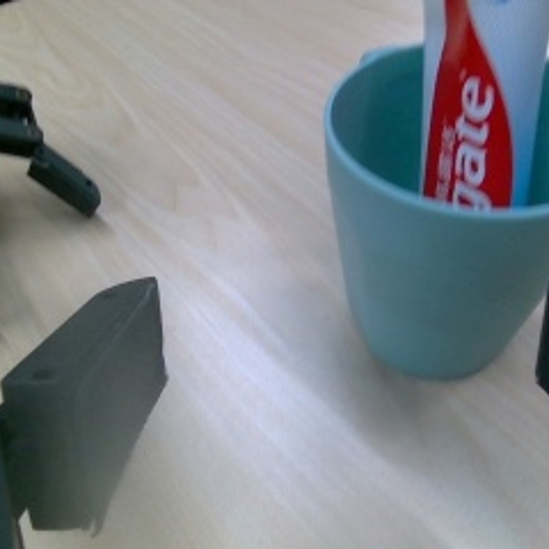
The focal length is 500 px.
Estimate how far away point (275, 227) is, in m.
0.260
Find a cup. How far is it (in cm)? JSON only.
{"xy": [449, 268], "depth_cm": 13.8}
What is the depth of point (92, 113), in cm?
34.7
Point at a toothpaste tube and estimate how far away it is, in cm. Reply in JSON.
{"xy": [486, 35], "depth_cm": 13.5}
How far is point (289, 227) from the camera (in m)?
0.259
